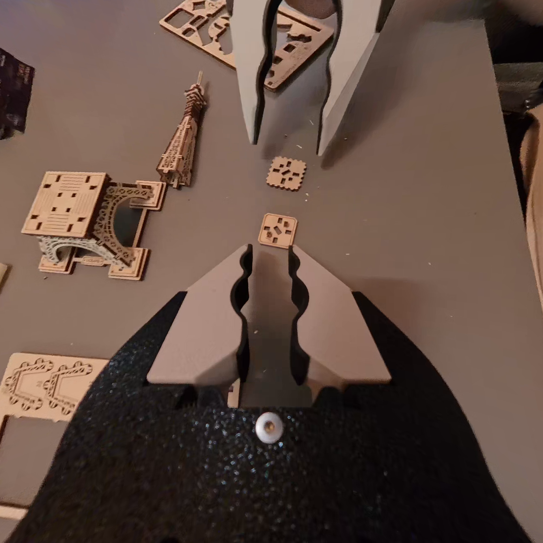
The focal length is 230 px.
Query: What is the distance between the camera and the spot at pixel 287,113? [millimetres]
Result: About 202 millimetres
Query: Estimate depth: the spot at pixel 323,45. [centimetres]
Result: About 21.9 centimetres
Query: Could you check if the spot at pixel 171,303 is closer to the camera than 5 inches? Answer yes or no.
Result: Yes
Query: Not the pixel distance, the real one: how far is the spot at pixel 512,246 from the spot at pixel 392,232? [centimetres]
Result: About 7.8 centimetres
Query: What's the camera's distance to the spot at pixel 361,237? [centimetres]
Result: About 16.6 centimetres
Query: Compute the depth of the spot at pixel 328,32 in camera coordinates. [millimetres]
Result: About 220 millimetres
